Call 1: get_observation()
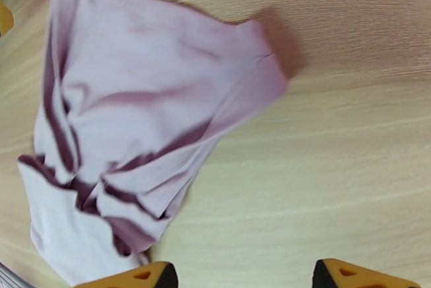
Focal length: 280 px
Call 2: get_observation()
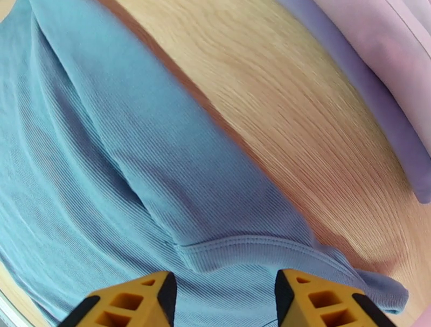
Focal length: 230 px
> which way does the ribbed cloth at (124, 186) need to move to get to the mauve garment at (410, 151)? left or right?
right
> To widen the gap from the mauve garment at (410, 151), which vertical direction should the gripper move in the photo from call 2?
down
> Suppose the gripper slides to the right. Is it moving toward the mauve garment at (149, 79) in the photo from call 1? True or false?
false
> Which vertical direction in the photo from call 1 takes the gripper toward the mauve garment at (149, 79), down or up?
up
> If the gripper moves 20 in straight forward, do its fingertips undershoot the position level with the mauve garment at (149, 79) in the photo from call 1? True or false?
false
